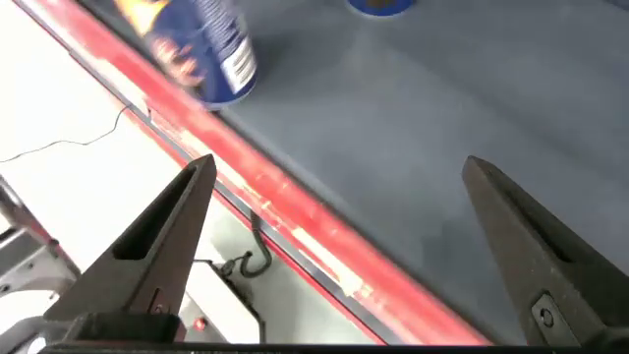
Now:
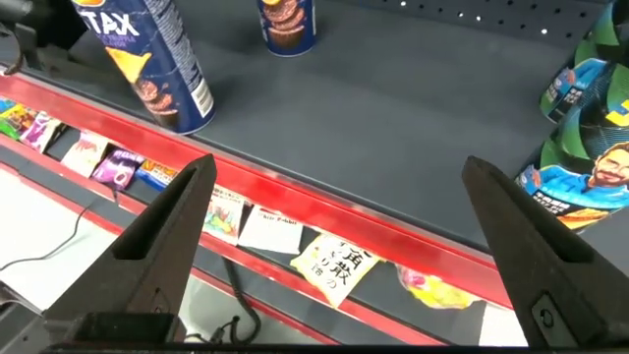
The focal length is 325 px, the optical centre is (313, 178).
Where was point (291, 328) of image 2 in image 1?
[297, 275]
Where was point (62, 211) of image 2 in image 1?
[105, 102]
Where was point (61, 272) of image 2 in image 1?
[99, 162]
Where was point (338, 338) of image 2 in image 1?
[342, 300]
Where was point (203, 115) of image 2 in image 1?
[239, 87]
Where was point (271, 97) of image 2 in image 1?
[334, 76]
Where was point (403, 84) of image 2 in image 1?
[522, 99]
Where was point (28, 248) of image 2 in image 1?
[73, 131]
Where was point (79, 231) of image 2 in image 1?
[118, 126]
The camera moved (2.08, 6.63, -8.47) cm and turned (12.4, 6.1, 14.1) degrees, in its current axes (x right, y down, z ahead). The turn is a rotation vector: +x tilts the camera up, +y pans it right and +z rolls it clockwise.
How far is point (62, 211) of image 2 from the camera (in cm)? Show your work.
Match in image 1: (105, 102)
Lens distortion: small
With the camera's turn undone = (105, 102) rotated by (-12.4, -6.1, -14.1) degrees = (51, 230)
Shift in y = 230 − 211 = 19 px
Pixels from centre = 230 − 178 = 52 px
Depth = (focal length × move down − pixels from centre × move ahead) / shift = (325 × 6.63 − 52 × (-8.47)) / 19 = (2154.75 − (-440.44)) / 19 = 2595.19 / 19 = 136.6 cm
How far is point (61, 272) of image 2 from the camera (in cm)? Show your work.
Match in image 1: (99, 162)
Lens distortion: small
With the camera's turn undone = (99, 162) rotated by (-12.4, -6.1, -14.1) degrees = (50, 298)
Shift in y = 298 − 272 = 26 px
Pixels from centre = 298 − 178 = 120 px
Depth = (focal length × move down − pixels from centre × move ahead) / shift = (325 × 6.63 − 120 × (-8.47)) / 26 = (2154.75 − (-1016.4)) / 26 = 3171.15 / 26 = 122.0 cm
